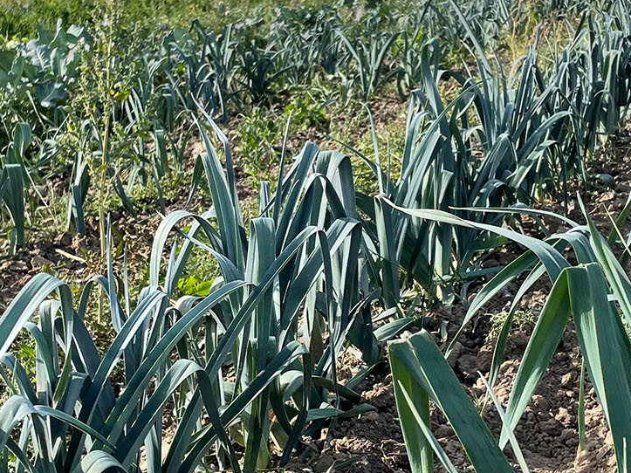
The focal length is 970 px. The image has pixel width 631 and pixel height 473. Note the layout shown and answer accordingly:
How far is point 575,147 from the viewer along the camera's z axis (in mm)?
3342

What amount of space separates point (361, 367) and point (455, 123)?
0.82 m

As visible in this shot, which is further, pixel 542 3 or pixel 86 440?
pixel 542 3

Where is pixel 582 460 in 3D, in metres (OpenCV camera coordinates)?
(0.56, 0.47, 2.04)

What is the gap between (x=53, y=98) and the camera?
16.9ft

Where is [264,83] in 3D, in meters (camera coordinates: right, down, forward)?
(-0.32, -0.97, 6.09)

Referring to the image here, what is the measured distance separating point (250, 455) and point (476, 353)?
0.91m

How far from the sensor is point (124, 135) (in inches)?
171

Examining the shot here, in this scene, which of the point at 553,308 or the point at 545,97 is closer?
the point at 553,308

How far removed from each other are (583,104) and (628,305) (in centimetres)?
242

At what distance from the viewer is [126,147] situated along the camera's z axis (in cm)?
407

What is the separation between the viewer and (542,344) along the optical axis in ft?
3.99

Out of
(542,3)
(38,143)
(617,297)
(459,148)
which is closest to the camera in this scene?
(617,297)

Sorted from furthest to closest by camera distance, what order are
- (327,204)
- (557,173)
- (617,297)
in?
1. (557,173)
2. (327,204)
3. (617,297)

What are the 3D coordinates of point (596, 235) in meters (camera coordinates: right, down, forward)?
(0.37, 0.00, 1.29)

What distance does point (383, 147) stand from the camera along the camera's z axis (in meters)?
4.89

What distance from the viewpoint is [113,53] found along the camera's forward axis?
3884 mm

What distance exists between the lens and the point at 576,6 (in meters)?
7.86

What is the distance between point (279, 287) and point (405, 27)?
578cm

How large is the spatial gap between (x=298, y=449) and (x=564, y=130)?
1.76 metres

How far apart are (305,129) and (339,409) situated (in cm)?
342

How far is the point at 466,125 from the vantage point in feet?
10.1
